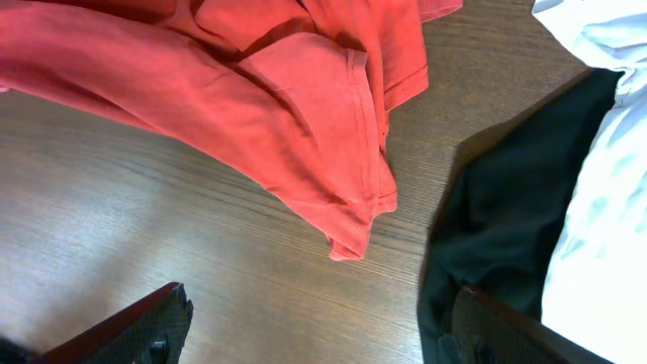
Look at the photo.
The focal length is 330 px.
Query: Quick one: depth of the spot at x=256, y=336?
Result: Looks like 34.7 centimetres.
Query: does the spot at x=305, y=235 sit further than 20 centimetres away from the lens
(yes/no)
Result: Yes.
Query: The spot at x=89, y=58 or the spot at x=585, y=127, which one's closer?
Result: Going with the spot at x=585, y=127.
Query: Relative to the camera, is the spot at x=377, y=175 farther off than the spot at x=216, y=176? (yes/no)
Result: No.
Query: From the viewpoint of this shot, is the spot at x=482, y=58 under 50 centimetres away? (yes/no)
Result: Yes.
